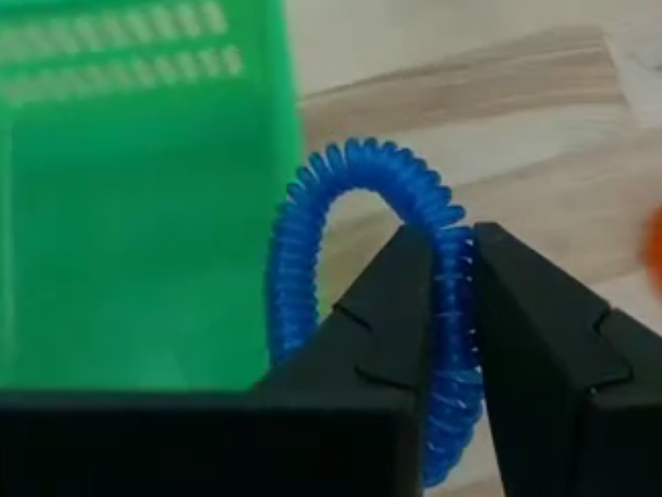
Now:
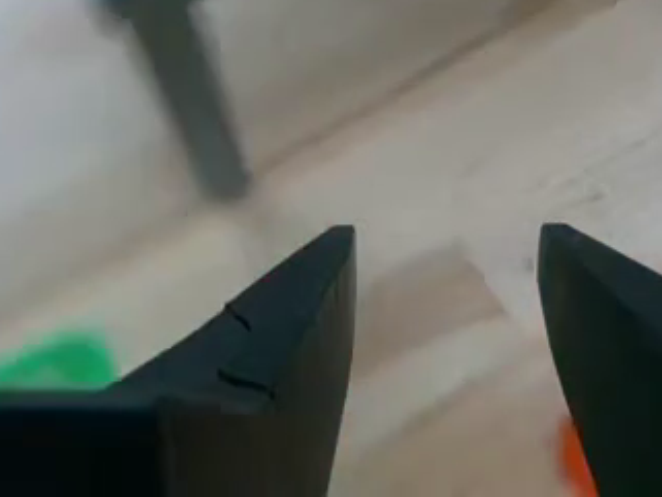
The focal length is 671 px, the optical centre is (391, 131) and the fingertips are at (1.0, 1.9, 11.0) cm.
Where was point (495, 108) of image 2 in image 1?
out of view
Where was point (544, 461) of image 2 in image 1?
[628, 239]
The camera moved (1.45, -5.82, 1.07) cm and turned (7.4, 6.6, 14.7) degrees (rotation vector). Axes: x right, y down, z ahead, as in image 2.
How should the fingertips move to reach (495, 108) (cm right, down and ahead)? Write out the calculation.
Same point in image 1: out of view, so can't triangulate
Depth ~ 25.6 cm
Right of the camera = (x - centre x) * depth / focal length = (495 - 391) * 25.6 / 671 = 4.0 cm
Down from the camera = (y - centre y) * depth / focal length = (108 - 131) * 25.6 / 671 = -0.9 cm
From the fingertips = (right, down, depth) - fingertips = (4.0, -0.9, 25.6) - (1.0, 1.9, 11.0) = (3.0, -2.8, 14.6) cm
Between the fingers? no
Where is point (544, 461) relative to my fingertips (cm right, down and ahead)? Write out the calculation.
Same point in image 1: (628, 239)
Lens distortion: small
Corrected for the turn = (628, 239) rotated by (-7.4, -6.6, -14.7) degrees = (579, 270)
Parallax in y = 270 - 461 = -191 px
Pixels from centre = 270 - 131 = 139 px
Depth = (focal length * move down - pixels from centre * move ahead) / parallax = (671 * (-5.82) - 139 * 1.07) / (-191) = (-3905.22 - 148.73) / (-191) = -4053.95 / (-191) = 21.2 cm
Right of the camera = (x - centre x) * depth / focal length = (544 - 391) * 21.2 / 671 = 4.8 cm
Down from the camera = (y - centre y) * depth / focal length = (461 - 131) * 21.2 / 671 = 10.4 cm
From the fingertips = (right, down, depth) - fingertips = (4.8, 10.4, 21.2) - (1.0, 1.9, 11.0) = (3.8, 8.5, 10.2) cm
Between the fingers? no
